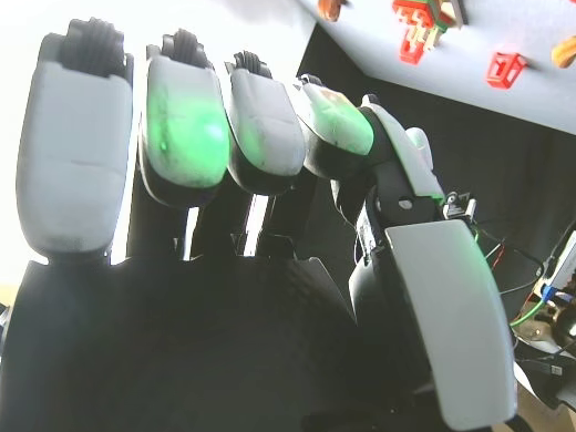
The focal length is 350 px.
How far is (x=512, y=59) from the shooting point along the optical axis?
19.17 inches

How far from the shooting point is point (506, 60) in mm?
495

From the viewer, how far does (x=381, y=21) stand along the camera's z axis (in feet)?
1.824

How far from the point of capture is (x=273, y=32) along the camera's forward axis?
2.042 feet

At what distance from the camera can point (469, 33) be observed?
491mm

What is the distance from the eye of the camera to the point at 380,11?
1.729 feet

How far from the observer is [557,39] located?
41.7 cm

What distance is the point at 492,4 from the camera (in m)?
0.411

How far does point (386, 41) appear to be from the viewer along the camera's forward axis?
61.7 centimetres
